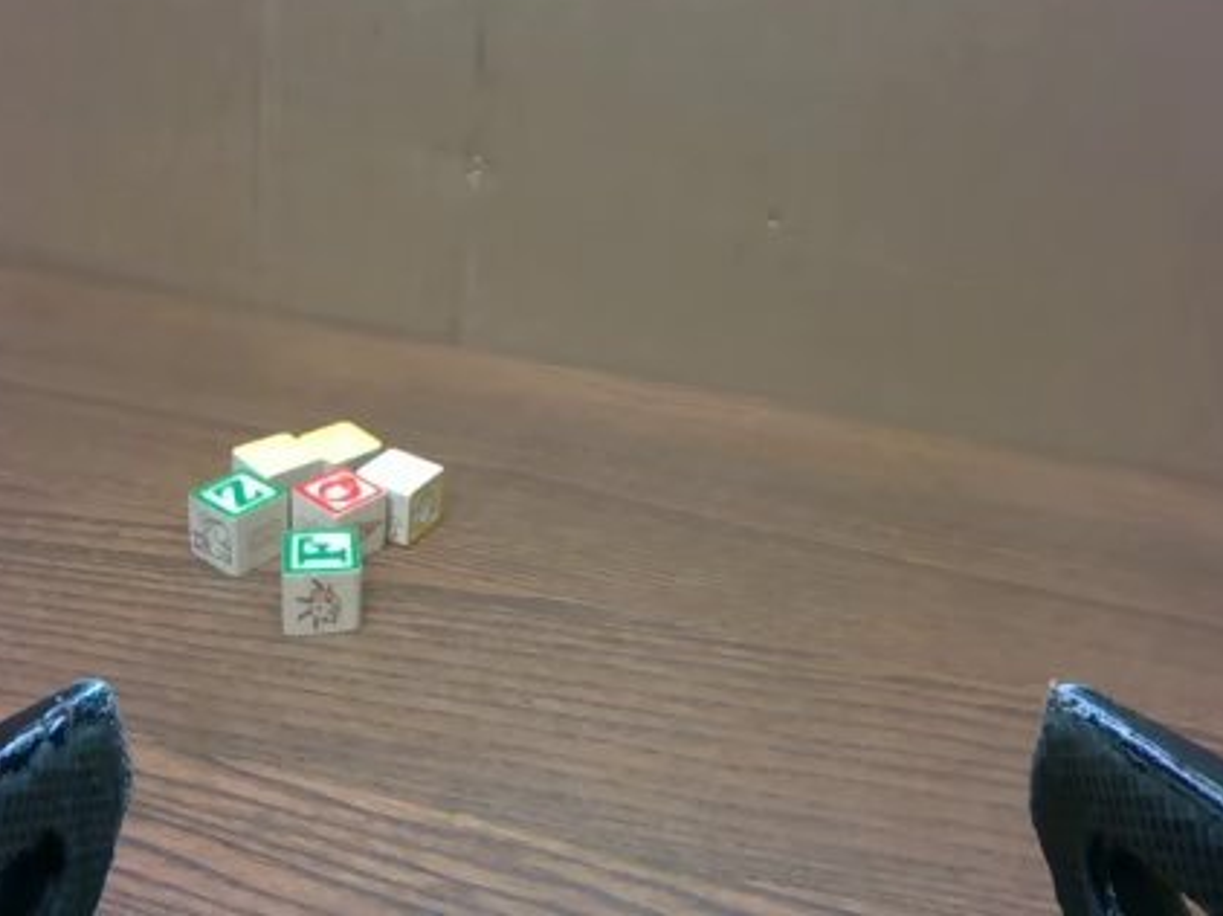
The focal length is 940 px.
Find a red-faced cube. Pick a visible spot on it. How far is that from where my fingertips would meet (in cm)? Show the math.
Where the fingertips would meet: at (572, 735), depth ≈ 9.5 cm
Red-faced cube: at (340, 500), depth ≈ 40.8 cm
Ahead = object depth − fingertip depth = 40.8 − 9.5 = 31.3 cm
Right of the fingertips ≈ -10.1 cm
Down from the fingertips ≈ 1.3 cm
Straight-line distance = √(ahead² + right² + down²) = √(31.3² + (-10.1)² + 1.3²) = 32.9 cm
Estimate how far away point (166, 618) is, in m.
0.372
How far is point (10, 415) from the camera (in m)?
0.498
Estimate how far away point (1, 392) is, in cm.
52.0
